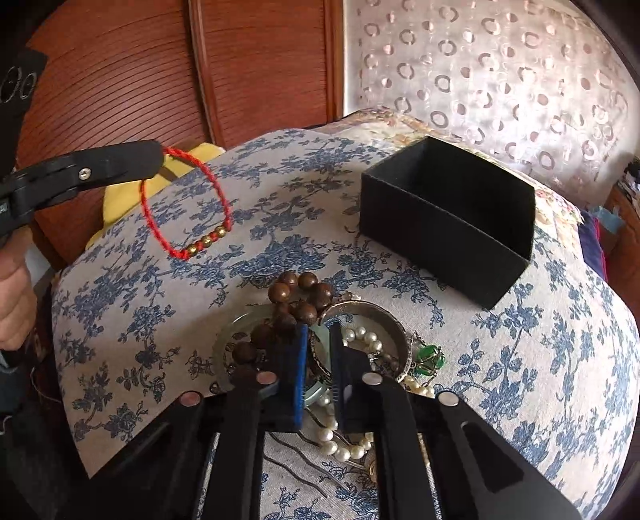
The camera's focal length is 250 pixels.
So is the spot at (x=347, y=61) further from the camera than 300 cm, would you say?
No
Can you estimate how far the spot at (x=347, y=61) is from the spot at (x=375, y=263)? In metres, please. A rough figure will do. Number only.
2.35
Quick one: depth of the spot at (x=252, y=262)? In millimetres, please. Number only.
192
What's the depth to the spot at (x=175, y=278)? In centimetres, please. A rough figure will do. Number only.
19
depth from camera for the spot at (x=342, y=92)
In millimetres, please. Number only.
1824
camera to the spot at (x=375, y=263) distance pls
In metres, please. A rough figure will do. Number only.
0.18
